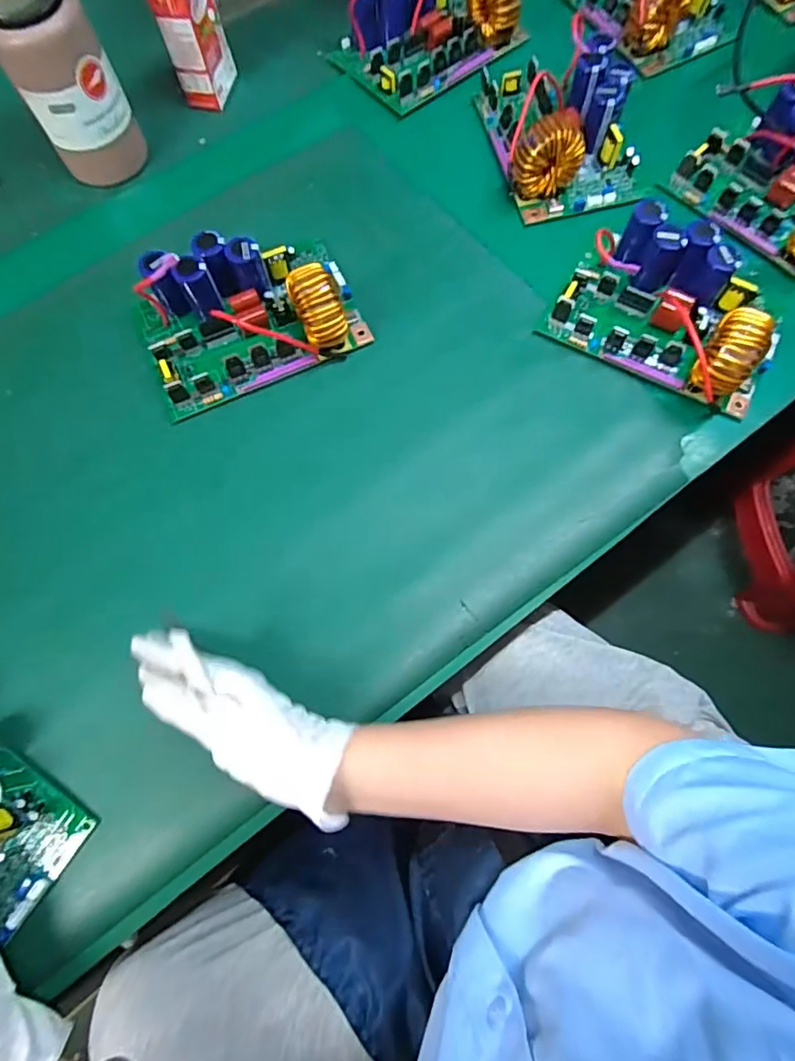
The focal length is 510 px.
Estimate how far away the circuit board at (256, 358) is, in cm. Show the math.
Edges: (146, 347), (341, 270)
Real size ≈ 18.9 cm
Apparent size = √((341 − 146)² + (347 − 270)²) = 210 px
Depth = focal length × real size / apparent size = 510 × 18.9 / 210 = 45.9 cm
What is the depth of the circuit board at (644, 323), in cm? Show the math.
Edges: (577, 263), (776, 350)
Real size ≈ 18.9 cm
Apparent size = √((776 − 577)² + (350 − 263)²) = 217 px
Depth = focal length × real size / apparent size = 510 × 18.9 / 217 = 44.4 cm
